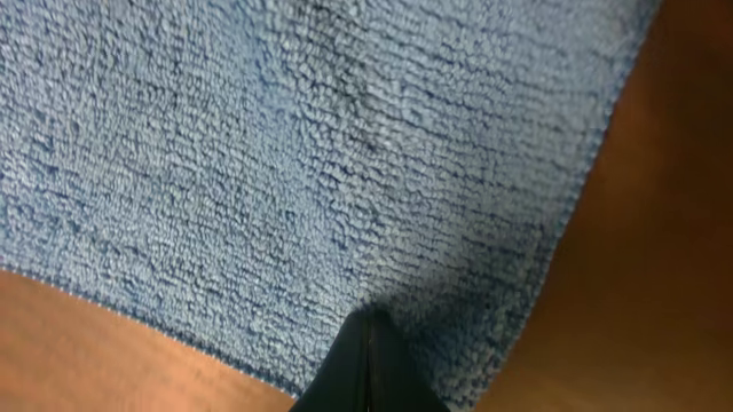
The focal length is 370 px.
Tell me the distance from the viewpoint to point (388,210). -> 0.089 m
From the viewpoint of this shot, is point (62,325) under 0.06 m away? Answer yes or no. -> No
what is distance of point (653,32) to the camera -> 0.073 m
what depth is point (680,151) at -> 0.077 m
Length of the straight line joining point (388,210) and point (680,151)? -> 0.063 m
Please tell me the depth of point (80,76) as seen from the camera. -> 0.093 m
